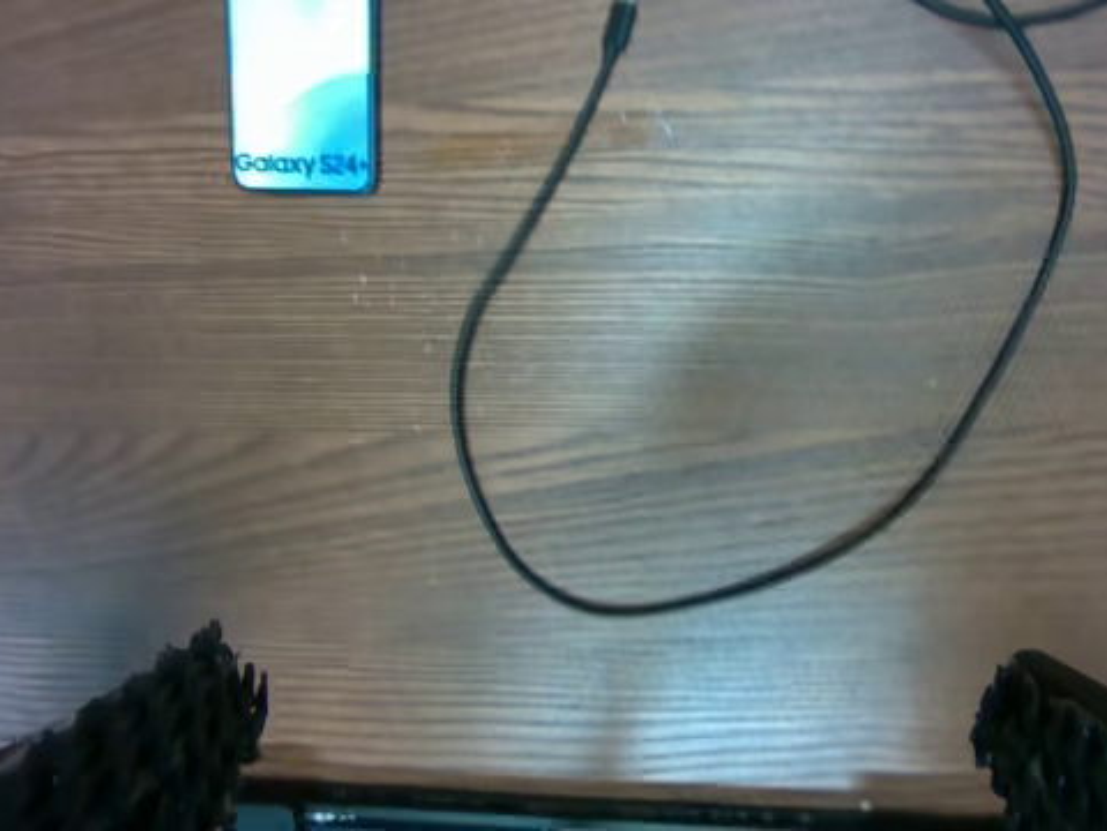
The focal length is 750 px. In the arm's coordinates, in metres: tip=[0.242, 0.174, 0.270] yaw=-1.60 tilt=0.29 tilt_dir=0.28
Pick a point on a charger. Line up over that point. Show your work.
Charger: pixel (623, 605)
Where the gripper would land: (689, 395)
Offset right in the image ≈ -0.032 m
Offset up in the image ≈ -0.111 m
Image right, in the arm's axes = (cos(yaw), sin(yaw)) = (cos(-1.60), sin(-1.60)) = (-0.029, -1.000)
Image up, in the arm's axes = (-sin(yaw), cos(yaw)) = (1.000, -0.029)
Move = offset right · image right + offset up · image up = -0.032 · (-0.029, -1.000) + (-0.111) · (1.000, -0.029) = (-0.110, 0.035) m
New position = tip + move = (0.242, 0.174) + (-0.110, 0.035) = (0.132, 0.209) m
Length of the move = √((-0.110)² + 0.035²) = 0.115 m
Lined up before the move (within 0.02 m)? 0.115 ≥ 0.02, so no
